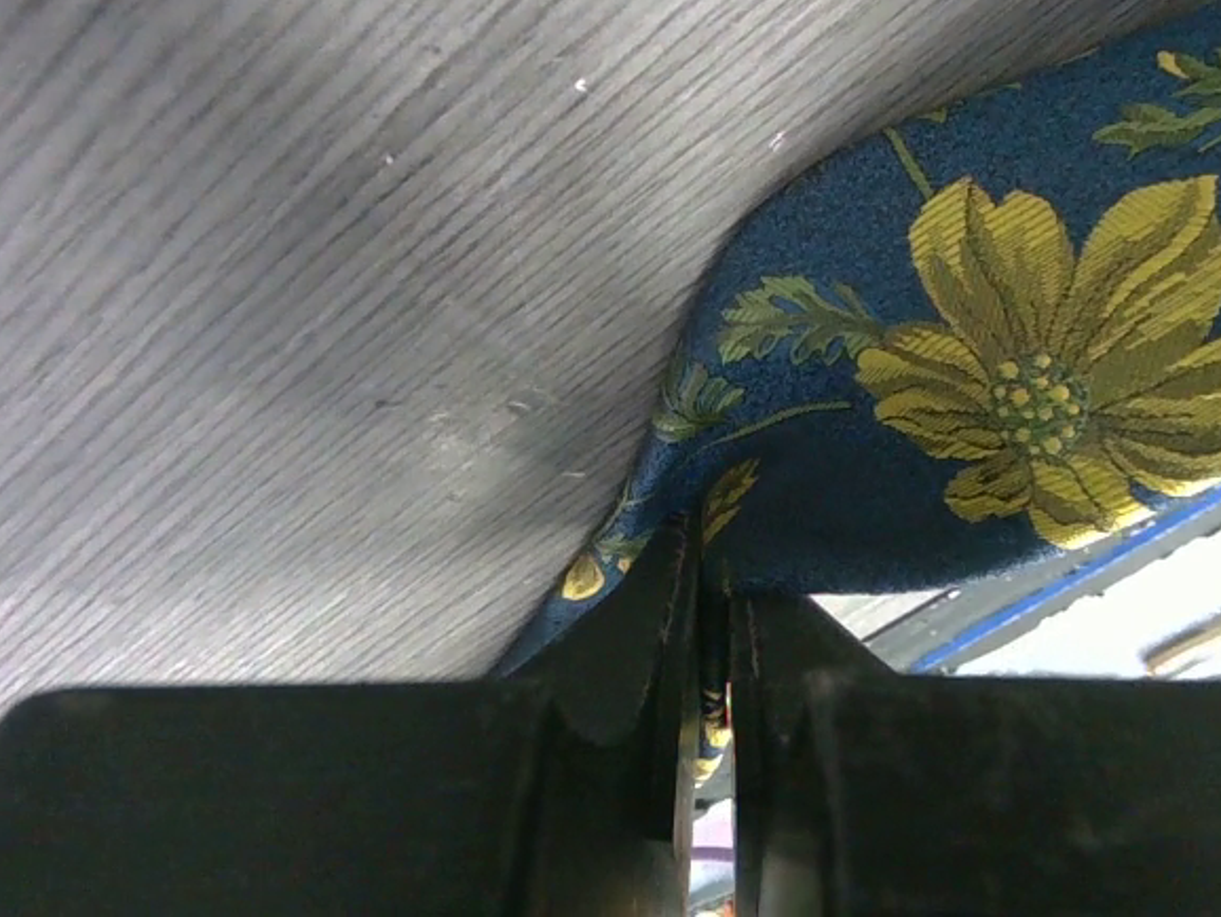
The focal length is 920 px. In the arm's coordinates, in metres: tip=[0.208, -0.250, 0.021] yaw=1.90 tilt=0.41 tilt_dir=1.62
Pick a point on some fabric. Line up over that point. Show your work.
Fabric: pixel (1131, 267)
Spot straight below the gripper: (693, 490)
Error right in the image ≈ 0.038 m
Error up in the image ≈ 0.067 m
Image right, in the arm's axes = (cos(yaw), sin(yaw)) = (cos(1.90), sin(1.90)) = (-0.323, 0.946)
Image up, in the arm's axes = (-sin(yaw), cos(yaw)) = (-0.946, -0.323)
Move = error right × image right + error up × image up = 0.038 × (-0.323, 0.946) + 0.067 × (-0.946, -0.323) = (-0.076, 0.014) m
New position = tip + move = (0.208, -0.250) + (-0.076, 0.014) = (0.132, -0.236) m
Length of the move = √((-0.076)² + 0.014²) = 0.077 m
Lined up already (within 0.02 m)? 0.077 ≥ 0.02, so no
